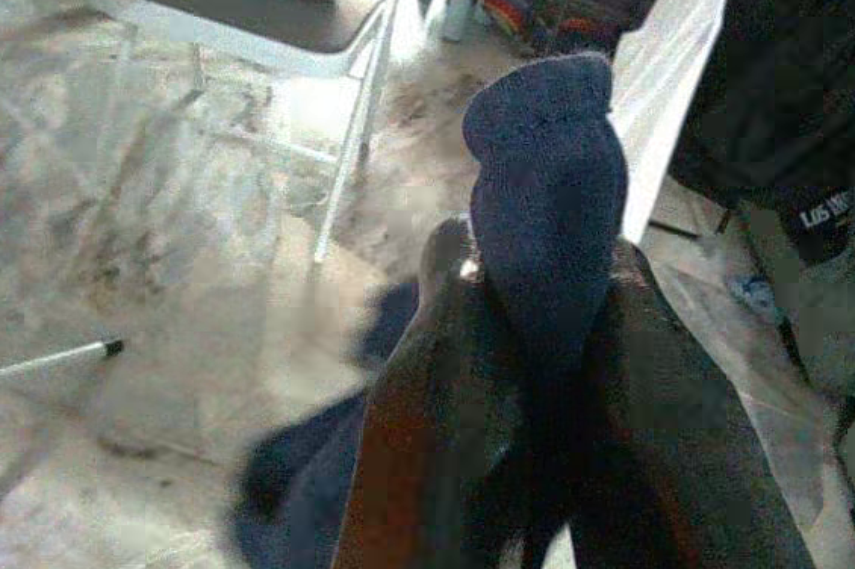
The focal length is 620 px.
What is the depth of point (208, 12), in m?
0.841
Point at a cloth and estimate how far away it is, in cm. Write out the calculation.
Pixel: (548, 212)
Edges: (537, 61), (563, 371)
Apparent size = √((563 - 537)² + (371 - 61)²) = 311 px
Physical size ≈ 3.4 cm
Distance from the camera = focal length · physical size / apparent size = 620 · 3.4 / 311 = 6.8 cm
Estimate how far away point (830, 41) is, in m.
0.852
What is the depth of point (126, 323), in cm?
89.2
